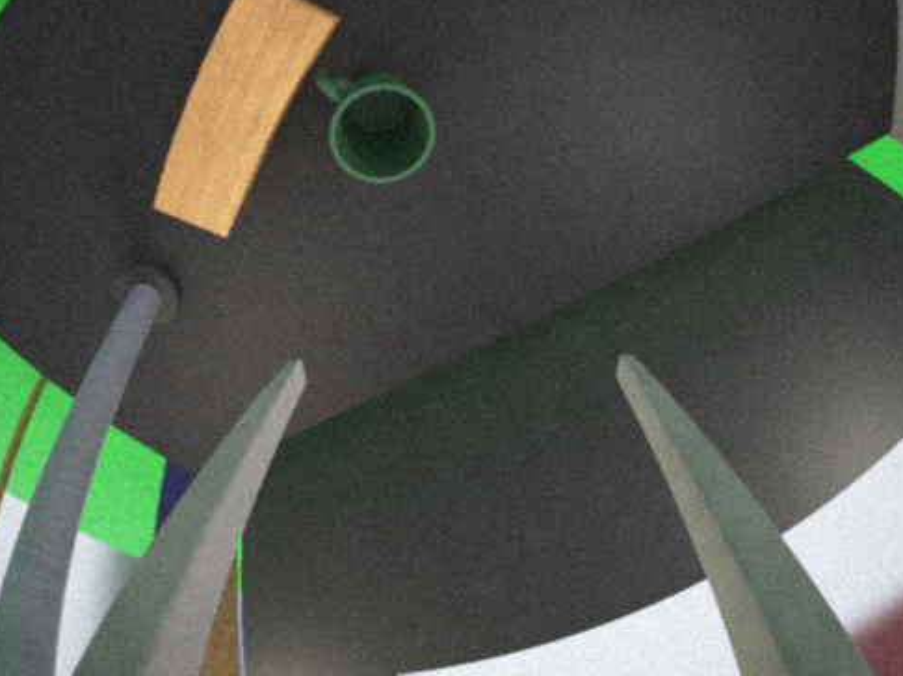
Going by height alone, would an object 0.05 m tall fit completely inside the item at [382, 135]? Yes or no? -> yes
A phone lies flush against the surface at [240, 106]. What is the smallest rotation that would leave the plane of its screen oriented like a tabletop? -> about 0 degrees
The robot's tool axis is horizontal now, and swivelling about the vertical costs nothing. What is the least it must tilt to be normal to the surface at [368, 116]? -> about 90 degrees
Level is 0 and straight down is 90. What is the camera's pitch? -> about 44 degrees
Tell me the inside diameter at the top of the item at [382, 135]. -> about 0.07 m
